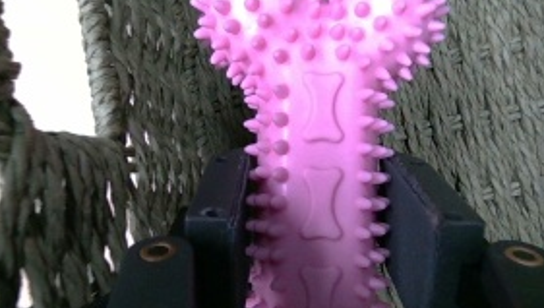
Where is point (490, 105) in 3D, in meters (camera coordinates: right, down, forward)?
(0.079, -0.017, 0.151)

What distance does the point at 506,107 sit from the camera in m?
0.15

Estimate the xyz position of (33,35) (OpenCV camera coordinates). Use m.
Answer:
(-0.106, -0.053, 0.187)

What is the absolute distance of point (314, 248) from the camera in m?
0.08

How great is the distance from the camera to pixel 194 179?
0.15m

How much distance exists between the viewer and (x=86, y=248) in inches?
3.18

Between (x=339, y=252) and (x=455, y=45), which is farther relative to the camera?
(x=455, y=45)

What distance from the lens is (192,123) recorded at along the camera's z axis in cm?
16.1

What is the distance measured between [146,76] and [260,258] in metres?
0.07

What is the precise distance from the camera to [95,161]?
0.08m

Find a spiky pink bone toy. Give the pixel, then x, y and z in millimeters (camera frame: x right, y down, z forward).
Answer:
(318, 152), at (9, 0, 77)

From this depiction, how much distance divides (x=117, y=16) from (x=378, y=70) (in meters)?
0.07

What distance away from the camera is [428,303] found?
0.07 meters

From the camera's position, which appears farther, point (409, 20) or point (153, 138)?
point (153, 138)

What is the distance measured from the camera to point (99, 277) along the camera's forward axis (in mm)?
75

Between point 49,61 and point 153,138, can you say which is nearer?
point 153,138

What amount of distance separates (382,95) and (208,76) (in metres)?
0.10

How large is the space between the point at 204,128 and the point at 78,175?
8.7 centimetres
